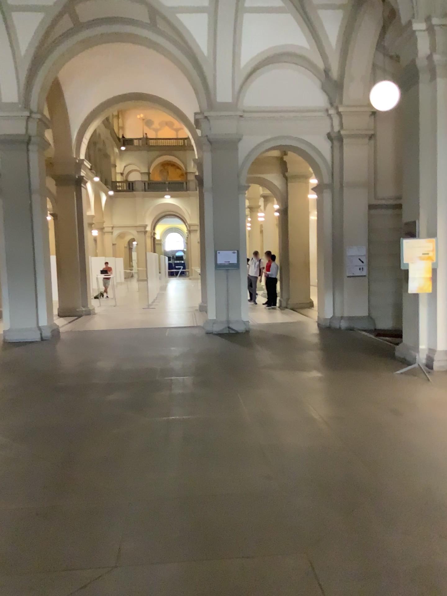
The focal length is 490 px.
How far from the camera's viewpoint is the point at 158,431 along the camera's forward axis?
4.62 meters

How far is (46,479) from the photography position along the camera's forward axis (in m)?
3.65

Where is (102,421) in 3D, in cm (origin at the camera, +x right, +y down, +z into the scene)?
(-119, 128, 488)

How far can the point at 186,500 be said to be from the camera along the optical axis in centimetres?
328

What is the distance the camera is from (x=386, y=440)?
4227mm

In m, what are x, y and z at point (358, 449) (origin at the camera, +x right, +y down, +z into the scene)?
(1.12, 1.29, 4.05)

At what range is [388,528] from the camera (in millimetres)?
2885

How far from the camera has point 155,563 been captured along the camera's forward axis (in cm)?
261

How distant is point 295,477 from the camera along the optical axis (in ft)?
11.8

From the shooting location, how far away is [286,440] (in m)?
4.32

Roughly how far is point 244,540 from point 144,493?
886mm

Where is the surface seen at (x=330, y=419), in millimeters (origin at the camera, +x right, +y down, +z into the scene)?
(1054, 1244, 4809)

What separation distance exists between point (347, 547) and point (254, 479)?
971 millimetres

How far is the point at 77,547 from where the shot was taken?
9.13 feet
